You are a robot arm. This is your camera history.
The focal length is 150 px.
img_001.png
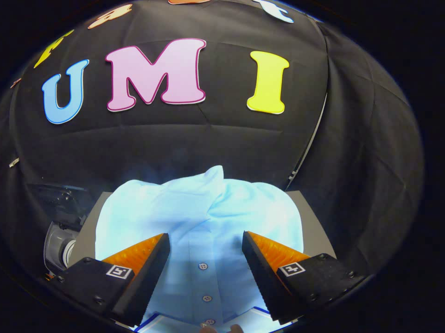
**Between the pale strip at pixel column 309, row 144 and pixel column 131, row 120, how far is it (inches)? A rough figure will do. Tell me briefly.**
Looks like 30 inches.

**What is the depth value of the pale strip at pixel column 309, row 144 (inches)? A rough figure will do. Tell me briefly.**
About 25 inches from the camera.

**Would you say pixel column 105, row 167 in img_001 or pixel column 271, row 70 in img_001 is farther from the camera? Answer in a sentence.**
That's pixel column 105, row 167 in img_001.

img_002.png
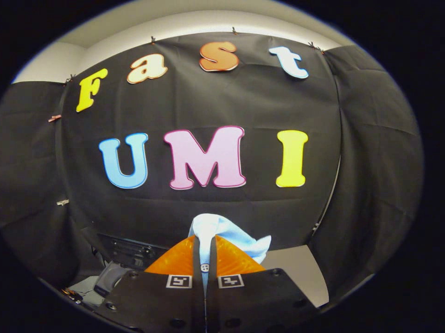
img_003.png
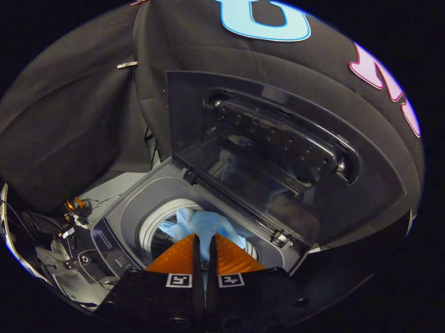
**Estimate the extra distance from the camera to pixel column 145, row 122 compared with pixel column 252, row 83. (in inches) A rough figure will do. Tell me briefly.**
by 32 inches

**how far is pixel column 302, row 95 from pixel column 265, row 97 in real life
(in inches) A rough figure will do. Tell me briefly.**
14 inches

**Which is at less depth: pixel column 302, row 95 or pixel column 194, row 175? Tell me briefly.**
Closer: pixel column 194, row 175

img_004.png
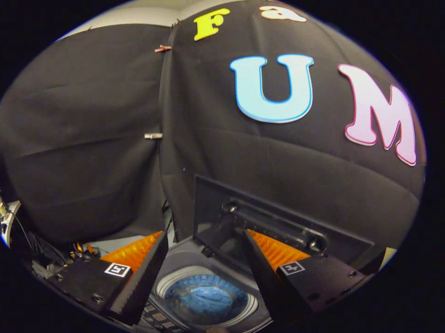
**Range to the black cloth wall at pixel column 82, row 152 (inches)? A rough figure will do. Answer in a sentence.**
The black cloth wall at pixel column 82, row 152 sits about 22 inches away.

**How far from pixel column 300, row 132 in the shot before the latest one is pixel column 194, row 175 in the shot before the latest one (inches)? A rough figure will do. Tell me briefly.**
Roughly 9 inches in a straight line.

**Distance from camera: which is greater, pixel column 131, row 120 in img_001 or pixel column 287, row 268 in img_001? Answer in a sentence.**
It's pixel column 131, row 120 in img_001.

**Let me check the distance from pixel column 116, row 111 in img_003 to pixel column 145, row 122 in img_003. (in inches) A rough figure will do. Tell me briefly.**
10 inches

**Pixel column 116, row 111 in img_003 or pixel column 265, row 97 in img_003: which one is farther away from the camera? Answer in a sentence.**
It would be pixel column 116, row 111 in img_003.

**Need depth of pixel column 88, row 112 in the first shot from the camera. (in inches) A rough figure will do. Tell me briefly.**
About 15 inches from the camera.

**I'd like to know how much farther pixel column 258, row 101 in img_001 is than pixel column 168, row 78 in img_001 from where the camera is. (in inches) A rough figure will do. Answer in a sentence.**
Pixel column 258, row 101 in img_001 is farther by 4 inches.

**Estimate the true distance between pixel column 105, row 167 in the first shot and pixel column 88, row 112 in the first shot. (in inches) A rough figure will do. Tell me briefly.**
About 11 inches.

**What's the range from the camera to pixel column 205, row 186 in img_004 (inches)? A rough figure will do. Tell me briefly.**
Maybe 11 inches.

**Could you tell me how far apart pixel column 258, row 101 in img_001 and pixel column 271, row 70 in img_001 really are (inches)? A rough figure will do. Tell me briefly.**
6 inches or so.

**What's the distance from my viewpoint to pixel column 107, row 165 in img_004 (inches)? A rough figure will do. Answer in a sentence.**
That's 28 inches.

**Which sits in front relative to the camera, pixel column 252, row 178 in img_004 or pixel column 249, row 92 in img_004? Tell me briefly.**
Going with pixel column 249, row 92 in img_004.

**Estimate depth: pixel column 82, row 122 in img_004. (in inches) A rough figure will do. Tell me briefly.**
20 inches or so.

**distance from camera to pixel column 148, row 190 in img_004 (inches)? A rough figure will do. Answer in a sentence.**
It's roughly 40 inches from the lens.

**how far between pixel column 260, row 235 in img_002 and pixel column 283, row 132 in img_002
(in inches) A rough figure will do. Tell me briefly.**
Roughly 24 inches in a straight line.

